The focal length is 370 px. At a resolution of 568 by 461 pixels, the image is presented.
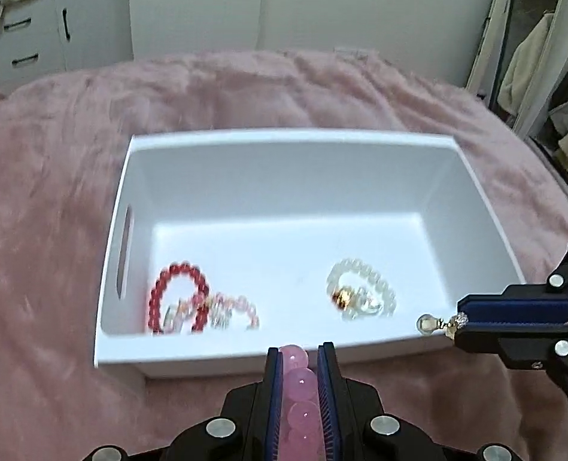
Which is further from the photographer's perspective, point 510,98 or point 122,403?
point 510,98

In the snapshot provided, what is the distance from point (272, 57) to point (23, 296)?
1.656 feet

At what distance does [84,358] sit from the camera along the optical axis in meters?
0.246

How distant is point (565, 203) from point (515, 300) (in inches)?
15.68

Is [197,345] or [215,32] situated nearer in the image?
[197,345]

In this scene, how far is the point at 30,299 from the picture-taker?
0.266 meters

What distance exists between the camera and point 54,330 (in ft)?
0.832

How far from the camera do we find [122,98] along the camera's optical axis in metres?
0.455

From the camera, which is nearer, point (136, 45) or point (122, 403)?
point (122, 403)

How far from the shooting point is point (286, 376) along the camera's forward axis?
0.377 feet

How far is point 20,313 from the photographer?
0.836ft

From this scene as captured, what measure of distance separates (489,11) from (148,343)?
4.803 feet

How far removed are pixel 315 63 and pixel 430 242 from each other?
359 millimetres

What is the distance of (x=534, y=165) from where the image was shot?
0.442 meters

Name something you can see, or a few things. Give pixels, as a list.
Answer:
- earring (436, 324)
- pink bead bracelet (299, 408)
- red bead bracelet (176, 294)
- white pearl bracelet (362, 294)

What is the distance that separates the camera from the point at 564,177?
134.8 cm

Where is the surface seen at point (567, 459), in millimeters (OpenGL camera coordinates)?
(247, -192, -200)

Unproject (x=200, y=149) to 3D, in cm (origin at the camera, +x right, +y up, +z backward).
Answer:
(-6.6, 6.5, -28.5)
